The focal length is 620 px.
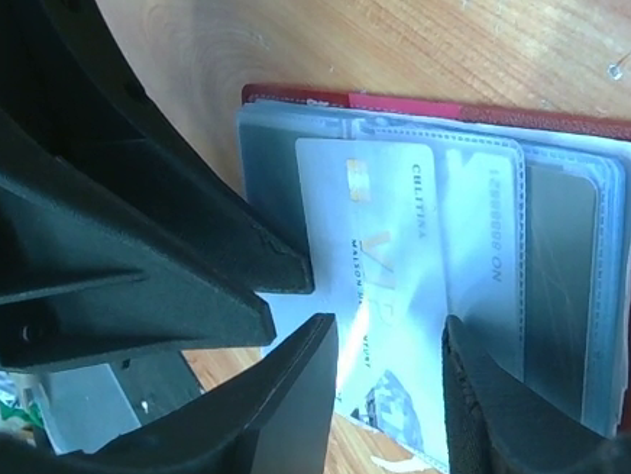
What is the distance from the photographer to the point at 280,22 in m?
0.197

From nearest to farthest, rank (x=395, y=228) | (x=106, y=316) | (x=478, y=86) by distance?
(x=478, y=86) → (x=395, y=228) → (x=106, y=316)

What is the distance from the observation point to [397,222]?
0.510 ft

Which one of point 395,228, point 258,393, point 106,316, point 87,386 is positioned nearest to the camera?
point 258,393

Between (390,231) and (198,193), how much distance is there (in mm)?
66

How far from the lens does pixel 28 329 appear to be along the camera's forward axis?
0.193 metres

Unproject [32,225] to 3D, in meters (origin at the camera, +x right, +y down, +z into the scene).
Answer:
(-0.075, -0.003, 0.179)

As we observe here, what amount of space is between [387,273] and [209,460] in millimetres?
105

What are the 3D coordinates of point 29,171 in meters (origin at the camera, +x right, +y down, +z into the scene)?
(-0.070, -0.016, 0.166)

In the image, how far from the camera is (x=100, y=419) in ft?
1.891

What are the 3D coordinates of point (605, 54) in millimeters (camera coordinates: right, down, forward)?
(54, -34, 109)

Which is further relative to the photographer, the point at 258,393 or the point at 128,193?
the point at 128,193

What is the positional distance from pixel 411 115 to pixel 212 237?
0.077 meters

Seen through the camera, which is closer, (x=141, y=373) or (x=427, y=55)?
(x=427, y=55)

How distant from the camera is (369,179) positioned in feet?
0.522

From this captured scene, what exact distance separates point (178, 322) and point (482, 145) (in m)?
0.097

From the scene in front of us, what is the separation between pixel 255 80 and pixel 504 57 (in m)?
0.109

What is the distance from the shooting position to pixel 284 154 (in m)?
0.187

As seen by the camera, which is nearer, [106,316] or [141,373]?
[106,316]

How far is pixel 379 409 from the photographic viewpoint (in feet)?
0.596

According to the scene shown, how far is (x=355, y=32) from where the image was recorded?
168 millimetres

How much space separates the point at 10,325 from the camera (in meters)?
0.190
